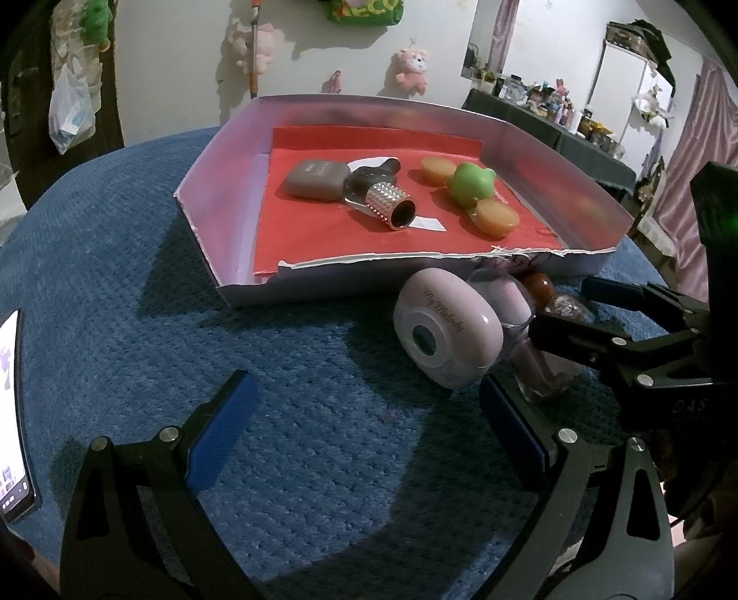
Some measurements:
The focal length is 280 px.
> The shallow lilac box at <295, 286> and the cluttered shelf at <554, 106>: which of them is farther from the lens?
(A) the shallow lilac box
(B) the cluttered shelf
B
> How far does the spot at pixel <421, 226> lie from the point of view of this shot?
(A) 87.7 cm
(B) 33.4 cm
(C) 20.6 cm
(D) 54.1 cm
C
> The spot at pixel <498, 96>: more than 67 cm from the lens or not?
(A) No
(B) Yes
B
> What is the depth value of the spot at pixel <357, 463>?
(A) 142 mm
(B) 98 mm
B
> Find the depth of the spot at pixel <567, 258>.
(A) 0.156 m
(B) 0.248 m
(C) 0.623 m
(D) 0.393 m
A
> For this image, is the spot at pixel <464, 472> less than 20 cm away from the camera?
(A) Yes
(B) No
A
